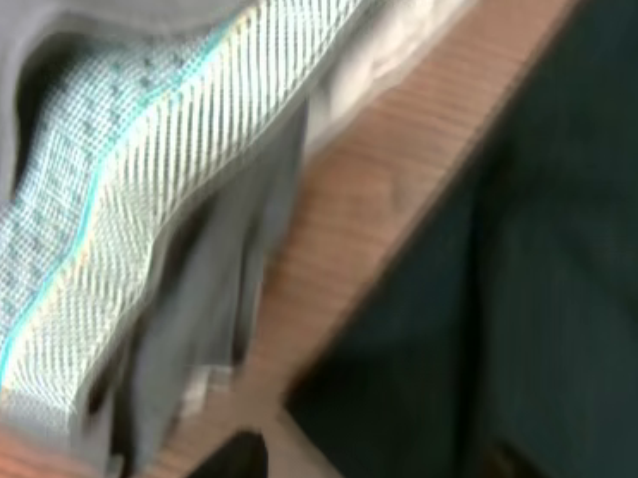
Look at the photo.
<question>So is pixel (592, 160) further from the camera than 0.09 m, would you say?
[A] No
[B] Yes</question>
<answer>[B]</answer>
<question>What's the camera depth reading for pixel (9, 468)?
[A] 0.216 m
[B] 0.315 m
[C] 0.149 m</question>
<answer>[A]</answer>
<question>Tell me which of pixel (121, 119) and pixel (582, 339) sits nearer to the lens.
[A] pixel (121, 119)
[B] pixel (582, 339)</question>
<answer>[A]</answer>
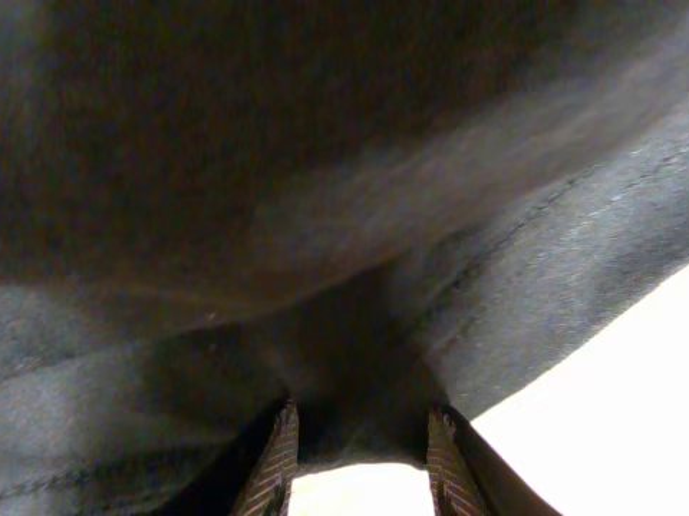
<question>So is pixel (263, 349) further from the camera than 0.048 m, would you say?
[A] No
[B] Yes</question>
<answer>[B]</answer>
<question>What's the camera depth reading for pixel (10, 450)?
[A] 0.053 m
[B] 0.211 m
[C] 0.106 m</question>
<answer>[C]</answer>
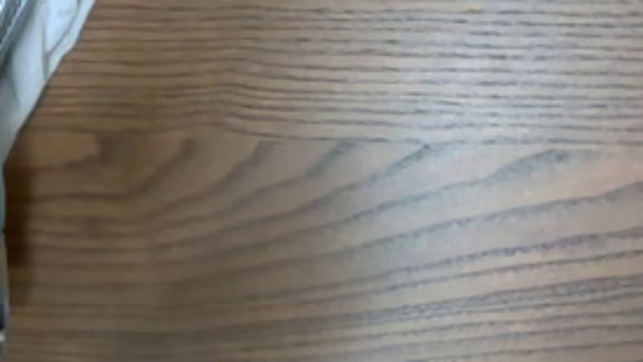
<question>So is pixel (239, 204) further from the camera than 0.39 m, would you say?
[A] No
[B] Yes</question>
<answer>[A]</answer>
<question>What's the camera depth reading for pixel (328, 258)?
[A] 0.310 m
[B] 0.496 m</question>
<answer>[A]</answer>
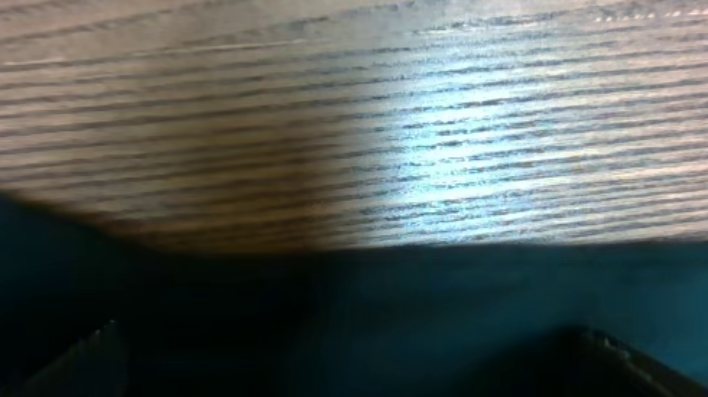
<question>So is pixel (370, 57) further from the camera than 0.07 m, would you say?
[A] No
[B] Yes</question>
<answer>[B]</answer>
<question>What's the camera depth reading for pixel (517, 42)?
[A] 0.412 m
[B] 0.102 m
[C] 0.205 m
[D] 0.051 m</question>
<answer>[B]</answer>
